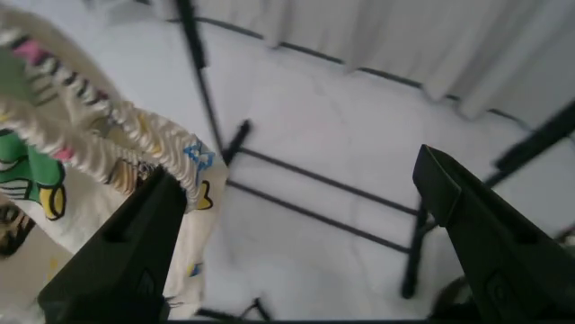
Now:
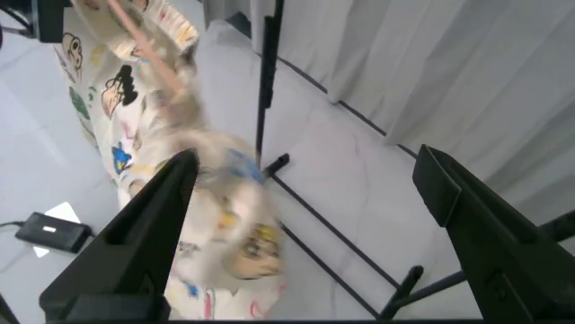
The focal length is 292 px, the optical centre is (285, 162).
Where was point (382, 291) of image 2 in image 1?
[401, 224]
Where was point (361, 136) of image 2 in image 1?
[318, 72]
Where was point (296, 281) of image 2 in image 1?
[311, 251]
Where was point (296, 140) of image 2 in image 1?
[250, 99]
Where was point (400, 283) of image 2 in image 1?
[416, 208]
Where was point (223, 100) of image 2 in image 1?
[149, 86]
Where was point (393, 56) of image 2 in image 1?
out of view
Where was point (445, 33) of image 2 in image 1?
out of view
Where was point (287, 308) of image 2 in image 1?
[314, 283]
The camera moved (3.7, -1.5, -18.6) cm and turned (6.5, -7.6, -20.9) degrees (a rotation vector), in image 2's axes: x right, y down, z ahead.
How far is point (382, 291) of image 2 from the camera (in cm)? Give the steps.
Same point in image 1: (401, 224)
Lens distortion: small
Corrected for the turn = (401, 224) rotated by (-6.5, 7.6, 20.9) degrees = (414, 313)
Shift in x = 414 - 382 = 32 px
Pixels from centre = 414 - 285 = 129 px
Depth = (focal length * move right - pixels from centre * move ahead) / shift = (292 * 3.7 - 129 * (-18.6)) / 32 = (1080.4 - (-2399.4)) / 32 = 3479.8 / 32 = 108.7 cm
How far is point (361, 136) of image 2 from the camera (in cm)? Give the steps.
Same point in image 1: (318, 72)
Lens distortion: small
Corrected for the turn = (318, 72) rotated by (-6.5, 7.6, 20.9) degrees = (380, 129)
Shift in x = 380 - 361 = 19 px
Pixels from centre = 380 - 285 = 95 px
Depth = (focal length * move right - pixels from centre * move ahead) / shift = (292 * 3.7 - 95 * (-18.6)) / 19 = (1080.4 - (-1767)) / 19 = 2847.4 / 19 = 149.9 cm
